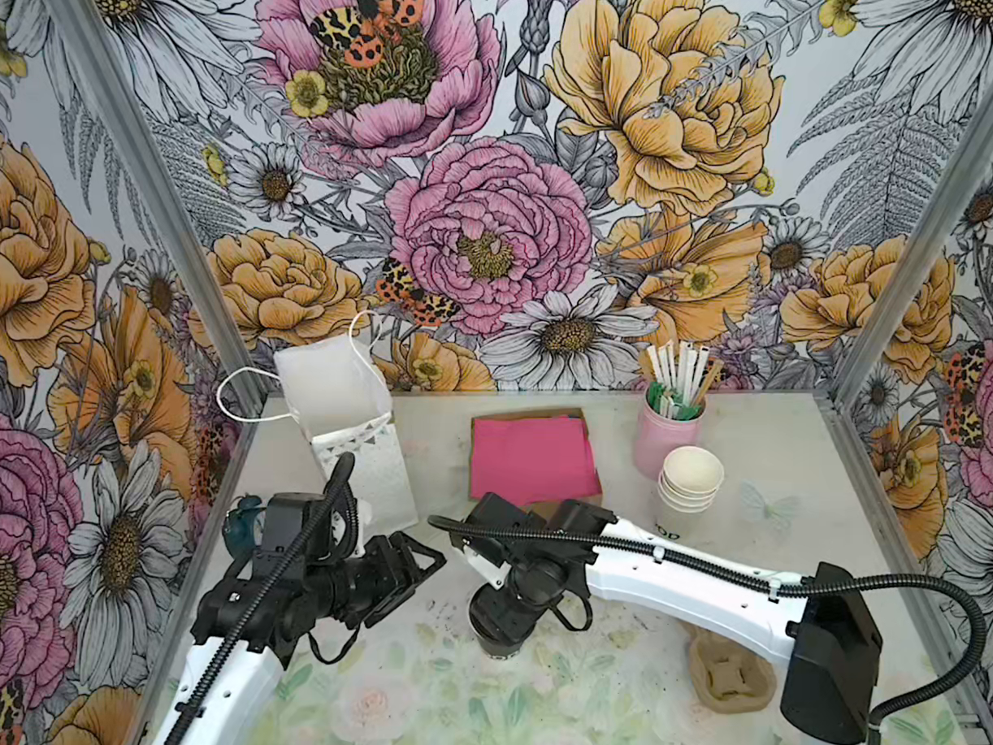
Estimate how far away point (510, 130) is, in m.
0.89
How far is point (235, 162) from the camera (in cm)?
91.4
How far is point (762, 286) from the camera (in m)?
1.09
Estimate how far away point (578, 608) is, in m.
0.95
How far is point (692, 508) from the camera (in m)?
0.93
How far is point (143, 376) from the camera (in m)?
0.91
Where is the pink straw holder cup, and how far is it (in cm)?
(665, 425), 99.5 cm
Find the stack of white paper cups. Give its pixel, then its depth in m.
(689, 478), 0.950 m
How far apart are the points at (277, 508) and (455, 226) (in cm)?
60.8
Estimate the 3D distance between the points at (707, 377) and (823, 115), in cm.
40.1
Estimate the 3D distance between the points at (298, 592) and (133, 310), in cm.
60.2
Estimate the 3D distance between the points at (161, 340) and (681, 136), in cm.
84.4
